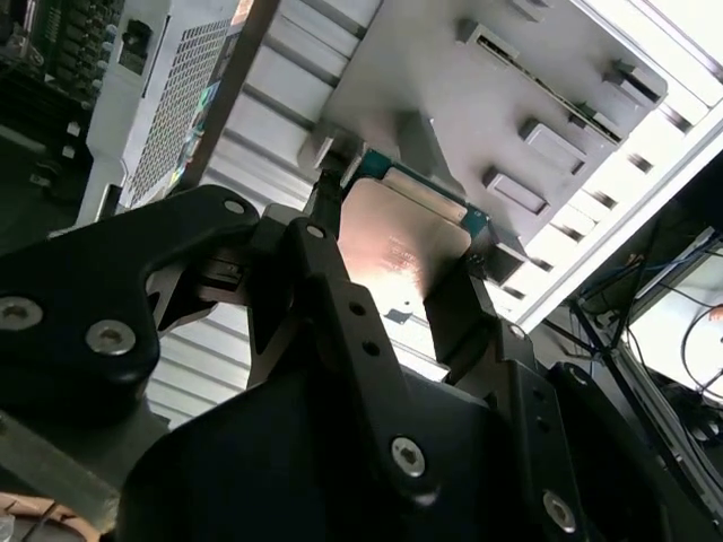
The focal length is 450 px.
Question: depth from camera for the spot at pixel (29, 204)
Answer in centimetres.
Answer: That's 30.2 cm.

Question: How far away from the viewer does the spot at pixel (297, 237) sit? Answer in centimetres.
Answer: Approximately 10.3 cm.

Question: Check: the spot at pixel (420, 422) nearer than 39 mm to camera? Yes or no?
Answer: no

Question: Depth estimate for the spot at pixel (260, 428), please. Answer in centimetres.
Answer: About 6.5 cm.

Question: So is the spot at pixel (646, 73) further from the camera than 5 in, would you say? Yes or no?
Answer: yes

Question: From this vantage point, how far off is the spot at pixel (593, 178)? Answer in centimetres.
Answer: About 38.3 cm.

